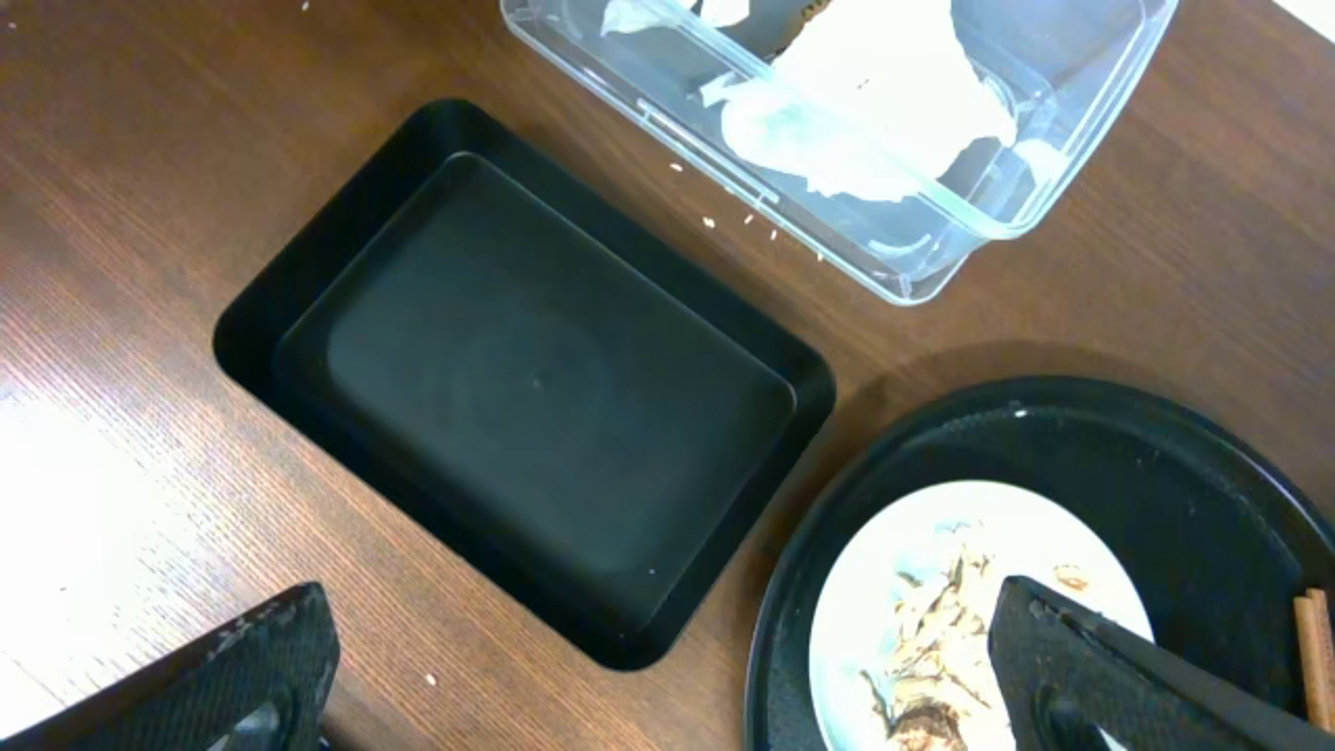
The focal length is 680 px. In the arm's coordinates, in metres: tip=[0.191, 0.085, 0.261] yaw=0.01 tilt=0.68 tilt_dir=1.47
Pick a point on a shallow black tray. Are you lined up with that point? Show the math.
Shallow black tray: pixel (572, 405)
Going straight down, the gripper lands at: (619, 552)
Offset right in the image ≈ -0.028 m
Offset up in the image ≈ 0.078 m
Image right, in the arm's axes = (cos(yaw), sin(yaw)) = (cos(0.01), sin(0.01)) = (1.000, 0.010)
Image up, in the arm's axes = (-sin(yaw), cos(yaw)) = (-0.010, 1.000)
Move = offset right * image right + offset up * image up = -0.028 * (1.000, 0.010) + 0.078 * (-0.010, 1.000) = (-0.029, 0.078) m
Target = tip + move = (0.191, 0.085) + (-0.029, 0.078) = (0.162, 0.163) m
Distance to move = sqrt((-0.029)^2 + 0.078^2) = 0.083 m
Lined up (within 0.02 m)? 0.083 >= 0.02, so no
